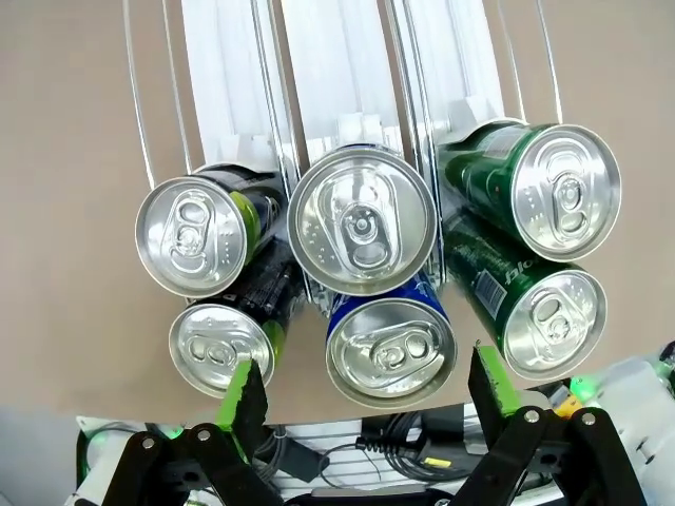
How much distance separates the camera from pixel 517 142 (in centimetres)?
12.4

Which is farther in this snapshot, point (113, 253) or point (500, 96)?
point (113, 253)

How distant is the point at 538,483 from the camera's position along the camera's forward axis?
1.735ft

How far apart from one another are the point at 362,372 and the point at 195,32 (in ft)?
0.809

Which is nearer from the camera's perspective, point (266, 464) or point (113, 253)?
point (113, 253)

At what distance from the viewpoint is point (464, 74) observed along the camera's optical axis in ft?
0.758

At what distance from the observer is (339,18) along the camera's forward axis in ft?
0.732

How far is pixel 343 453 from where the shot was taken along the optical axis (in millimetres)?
521

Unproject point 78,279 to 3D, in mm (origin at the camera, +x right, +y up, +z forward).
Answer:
(-239, -21, 298)

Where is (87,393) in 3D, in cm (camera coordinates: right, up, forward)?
(-27.7, -15.1, 34.1)

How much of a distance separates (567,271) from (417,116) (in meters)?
0.155

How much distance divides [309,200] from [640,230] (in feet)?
1.010

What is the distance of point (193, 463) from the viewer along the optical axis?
0.093 m

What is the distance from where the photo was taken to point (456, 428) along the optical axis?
48.5 centimetres

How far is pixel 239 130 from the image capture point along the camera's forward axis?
0.247 m

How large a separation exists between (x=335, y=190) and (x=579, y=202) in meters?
0.090

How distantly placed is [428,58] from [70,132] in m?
0.291

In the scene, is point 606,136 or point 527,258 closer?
point 527,258

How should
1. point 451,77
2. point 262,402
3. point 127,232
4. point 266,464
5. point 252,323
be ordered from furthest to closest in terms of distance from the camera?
point 266,464, point 127,232, point 451,77, point 252,323, point 262,402

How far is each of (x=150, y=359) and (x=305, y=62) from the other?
28.6 centimetres

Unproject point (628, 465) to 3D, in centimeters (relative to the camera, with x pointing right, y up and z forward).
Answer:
(7.5, -5.3, 6.6)

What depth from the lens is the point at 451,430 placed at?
485 mm

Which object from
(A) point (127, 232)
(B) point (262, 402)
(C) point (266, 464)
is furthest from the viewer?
(C) point (266, 464)
